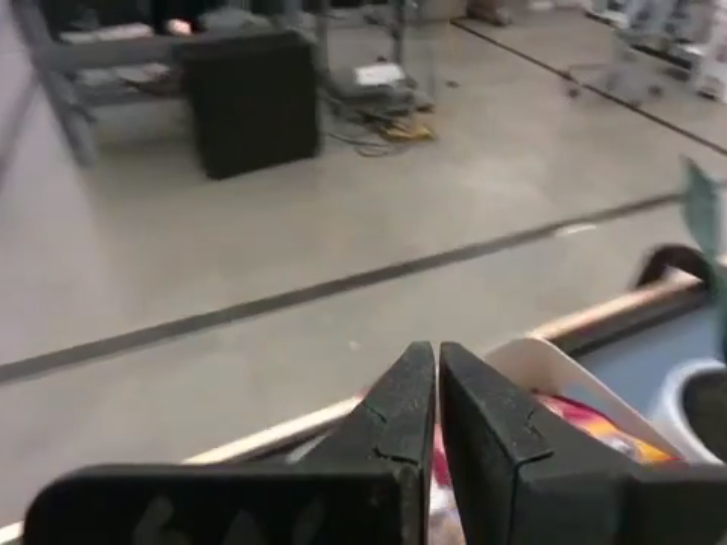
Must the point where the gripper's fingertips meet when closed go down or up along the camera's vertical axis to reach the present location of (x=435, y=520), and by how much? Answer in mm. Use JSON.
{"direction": "down", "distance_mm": 122}

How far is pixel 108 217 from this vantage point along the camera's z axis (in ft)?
7.16

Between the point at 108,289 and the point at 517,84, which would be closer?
the point at 108,289

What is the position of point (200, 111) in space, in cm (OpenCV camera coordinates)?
(-72.4, -72.1, 223.8)

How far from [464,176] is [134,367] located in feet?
5.67

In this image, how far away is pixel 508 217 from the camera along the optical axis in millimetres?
2180

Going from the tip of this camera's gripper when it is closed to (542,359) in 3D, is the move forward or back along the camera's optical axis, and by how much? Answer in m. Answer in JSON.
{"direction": "forward", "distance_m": 0.215}

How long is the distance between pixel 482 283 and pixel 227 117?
1.41 m

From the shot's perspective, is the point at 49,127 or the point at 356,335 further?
the point at 49,127

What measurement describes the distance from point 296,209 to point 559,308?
1207 mm

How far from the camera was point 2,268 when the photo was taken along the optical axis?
1903 millimetres

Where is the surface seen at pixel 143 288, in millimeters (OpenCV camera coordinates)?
(-790, 58, 1809)

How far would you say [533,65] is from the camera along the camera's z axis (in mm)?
3844

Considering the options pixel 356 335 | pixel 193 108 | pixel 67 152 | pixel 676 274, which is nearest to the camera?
pixel 676 274

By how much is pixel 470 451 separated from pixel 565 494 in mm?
33

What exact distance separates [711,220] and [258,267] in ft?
5.78

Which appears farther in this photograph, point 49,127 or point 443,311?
point 49,127

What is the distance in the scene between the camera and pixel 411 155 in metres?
2.67

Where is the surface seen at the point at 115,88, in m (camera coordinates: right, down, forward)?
(-1.429, -1.065, 2.917)

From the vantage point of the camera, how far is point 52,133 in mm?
2872

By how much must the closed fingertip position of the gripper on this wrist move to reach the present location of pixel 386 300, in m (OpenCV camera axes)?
(0.071, 0.081, 1.652)

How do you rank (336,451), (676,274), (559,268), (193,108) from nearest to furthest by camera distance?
(336,451), (676,274), (559,268), (193,108)

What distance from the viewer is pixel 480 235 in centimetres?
206.4

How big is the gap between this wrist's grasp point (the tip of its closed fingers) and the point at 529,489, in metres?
0.06

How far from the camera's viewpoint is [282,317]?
1.70 m

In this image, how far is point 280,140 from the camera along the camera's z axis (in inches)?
99.36

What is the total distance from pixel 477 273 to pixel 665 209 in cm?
106.9
